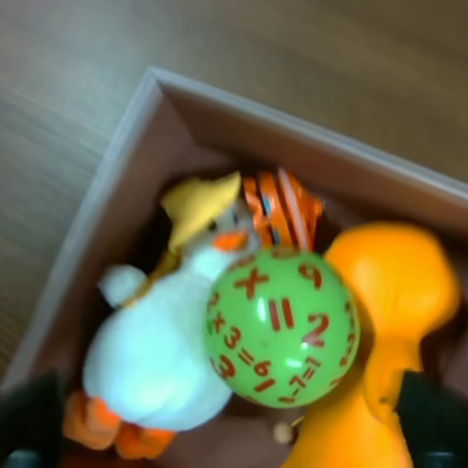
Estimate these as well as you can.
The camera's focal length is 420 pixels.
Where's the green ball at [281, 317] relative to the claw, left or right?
right
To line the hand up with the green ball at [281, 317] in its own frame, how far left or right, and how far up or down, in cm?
right 1.5 centimetres, then down 2.6 centimetres
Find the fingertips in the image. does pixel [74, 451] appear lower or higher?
lower
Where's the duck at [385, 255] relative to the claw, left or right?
right
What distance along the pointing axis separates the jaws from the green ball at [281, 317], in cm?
6.3 centimetres
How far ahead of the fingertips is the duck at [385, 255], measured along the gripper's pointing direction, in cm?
10.6 centimetres
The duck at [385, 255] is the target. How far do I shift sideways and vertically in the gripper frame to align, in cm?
right 6.7 centimetres, then down 2.2 centimetres
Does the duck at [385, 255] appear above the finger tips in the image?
yes
